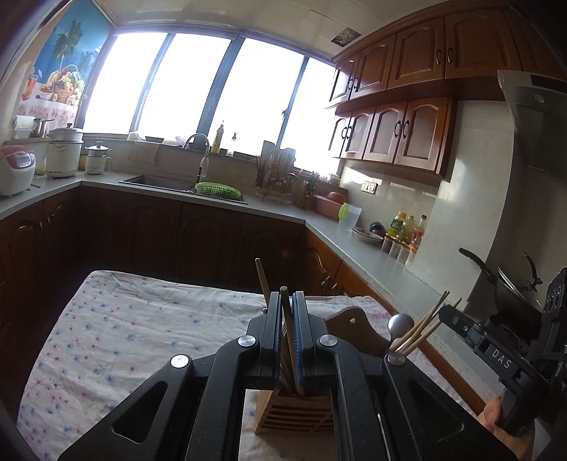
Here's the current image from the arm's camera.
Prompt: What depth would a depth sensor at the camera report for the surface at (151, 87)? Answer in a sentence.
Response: It's 123 centimeters away.

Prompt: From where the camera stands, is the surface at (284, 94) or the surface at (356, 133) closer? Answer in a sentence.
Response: I'd say the surface at (356, 133).

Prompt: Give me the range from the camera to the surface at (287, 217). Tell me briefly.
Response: Roughly 123 centimeters.

